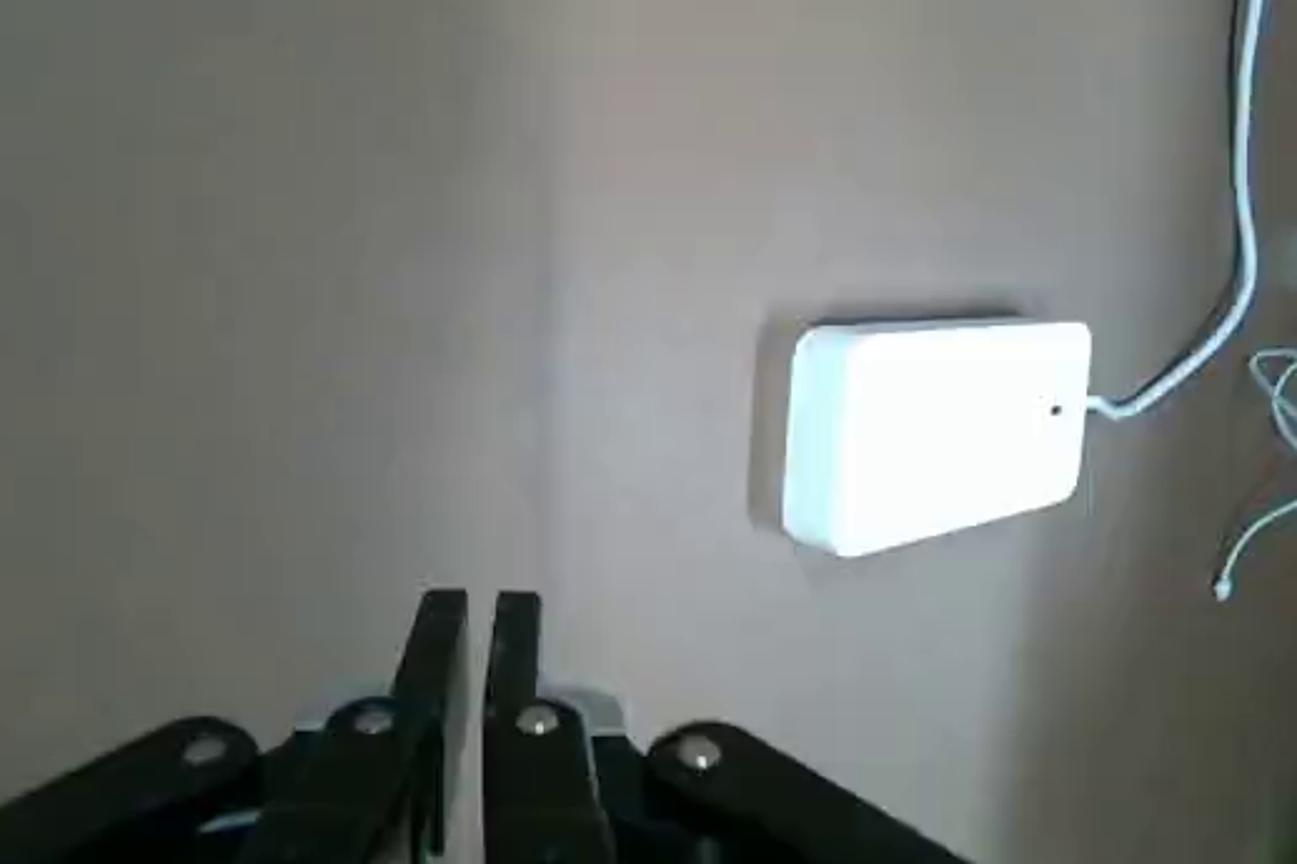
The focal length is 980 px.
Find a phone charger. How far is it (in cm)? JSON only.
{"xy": [927, 429], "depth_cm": 39.5}
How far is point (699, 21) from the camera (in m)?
0.335
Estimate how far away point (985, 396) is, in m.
0.416
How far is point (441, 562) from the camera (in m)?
0.297
